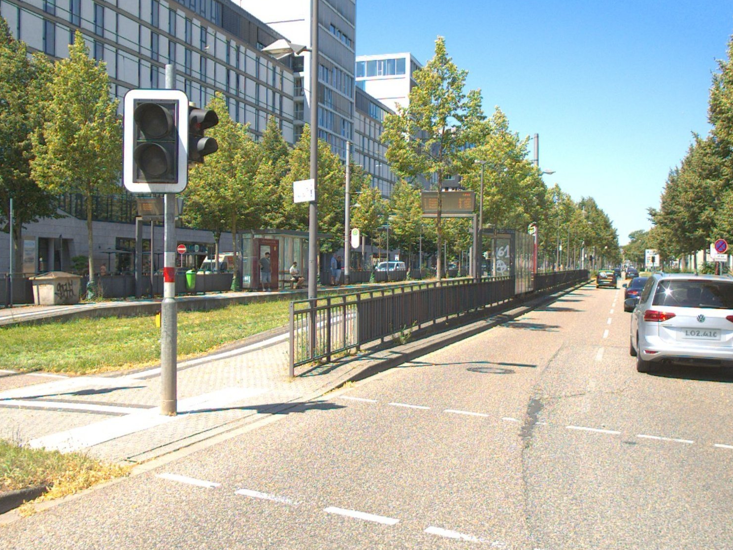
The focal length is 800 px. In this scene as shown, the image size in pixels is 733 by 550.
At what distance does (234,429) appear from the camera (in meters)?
7.72

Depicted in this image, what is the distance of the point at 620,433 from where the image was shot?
8210mm

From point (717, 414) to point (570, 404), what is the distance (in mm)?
1698

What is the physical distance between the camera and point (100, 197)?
2616 centimetres

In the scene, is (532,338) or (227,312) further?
(227,312)

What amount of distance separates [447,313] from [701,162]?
64877mm

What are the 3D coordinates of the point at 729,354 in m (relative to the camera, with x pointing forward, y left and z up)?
(11.89, -5.36, -1.12)

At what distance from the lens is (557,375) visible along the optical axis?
1278 cm

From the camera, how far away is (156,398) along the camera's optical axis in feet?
30.8

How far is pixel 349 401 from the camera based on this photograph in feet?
31.7

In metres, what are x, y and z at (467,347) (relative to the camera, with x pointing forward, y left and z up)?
(16.91, -2.14, -1.45)

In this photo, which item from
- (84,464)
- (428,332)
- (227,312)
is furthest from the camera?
(227,312)

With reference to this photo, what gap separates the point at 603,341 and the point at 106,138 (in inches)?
621

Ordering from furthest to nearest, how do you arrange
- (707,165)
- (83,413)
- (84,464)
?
(707,165), (83,413), (84,464)

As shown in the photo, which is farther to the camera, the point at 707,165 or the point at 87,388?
the point at 707,165

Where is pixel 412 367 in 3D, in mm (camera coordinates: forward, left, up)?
(13097, -758, -1449)

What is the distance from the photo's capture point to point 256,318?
24.4m

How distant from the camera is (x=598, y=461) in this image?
7011 millimetres

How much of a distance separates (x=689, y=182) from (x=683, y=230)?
441 centimetres

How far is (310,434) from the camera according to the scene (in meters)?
7.57

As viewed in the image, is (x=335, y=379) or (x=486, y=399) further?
(x=335, y=379)

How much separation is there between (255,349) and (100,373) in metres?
3.58

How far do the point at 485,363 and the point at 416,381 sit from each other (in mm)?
2801
